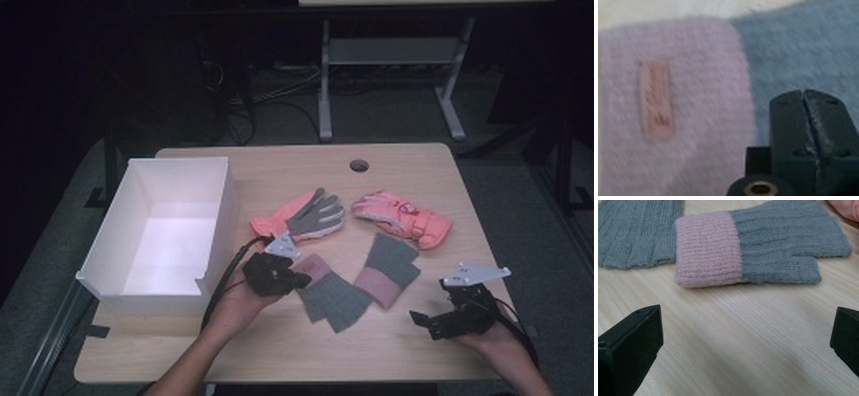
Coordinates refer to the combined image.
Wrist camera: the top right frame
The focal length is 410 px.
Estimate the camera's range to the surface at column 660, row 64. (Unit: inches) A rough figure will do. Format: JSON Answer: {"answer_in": 6}
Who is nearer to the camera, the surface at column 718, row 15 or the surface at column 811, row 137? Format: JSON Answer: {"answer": "surface at column 811, row 137"}
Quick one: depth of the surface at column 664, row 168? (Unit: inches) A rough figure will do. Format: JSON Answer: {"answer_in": 6}
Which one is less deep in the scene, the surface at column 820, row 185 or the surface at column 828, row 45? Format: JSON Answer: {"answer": "surface at column 820, row 185"}
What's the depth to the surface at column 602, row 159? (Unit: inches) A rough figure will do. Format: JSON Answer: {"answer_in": 6}
